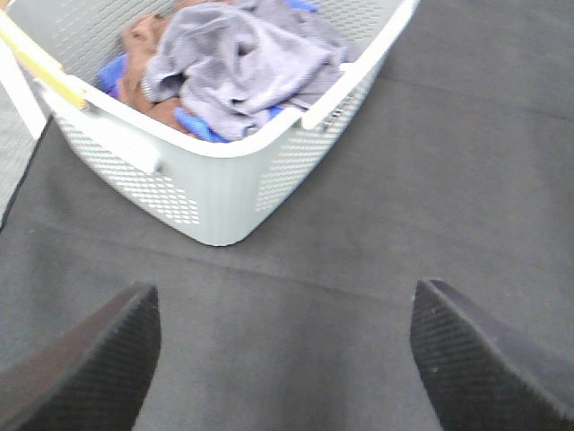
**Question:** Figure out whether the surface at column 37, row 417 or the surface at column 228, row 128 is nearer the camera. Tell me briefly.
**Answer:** The nearer one is the surface at column 37, row 417.

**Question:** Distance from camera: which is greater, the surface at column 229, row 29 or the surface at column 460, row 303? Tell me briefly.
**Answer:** The farther one is the surface at column 229, row 29.

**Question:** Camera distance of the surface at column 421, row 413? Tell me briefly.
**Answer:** Roughly 40.7 centimetres.

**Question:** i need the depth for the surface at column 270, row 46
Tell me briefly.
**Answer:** Maybe 47.8 centimetres.

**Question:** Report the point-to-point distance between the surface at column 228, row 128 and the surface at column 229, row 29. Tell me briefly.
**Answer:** Looks like 10.9 centimetres.

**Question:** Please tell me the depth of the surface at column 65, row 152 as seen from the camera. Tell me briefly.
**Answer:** Depth: 48.8 centimetres.

